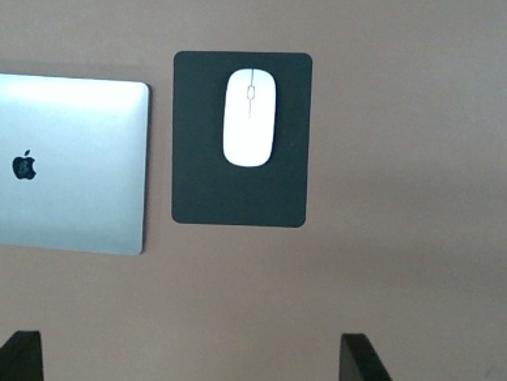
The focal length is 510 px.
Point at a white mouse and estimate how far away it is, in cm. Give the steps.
Location: (248, 119)
Endpoints: (246, 167), (252, 70)
Apparent span = √((252 − 246)² + (167 − 70)²) = 97 px
True span ≈ 11.4 cm
Distance = focal length × true span ÷ apparent span = 510 × 11.4 ÷ 97 = 59.9 cm
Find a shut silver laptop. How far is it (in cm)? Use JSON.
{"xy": [25, 164], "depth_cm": 62.7}
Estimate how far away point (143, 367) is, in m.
0.658
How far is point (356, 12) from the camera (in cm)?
58.6
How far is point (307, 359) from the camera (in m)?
0.644
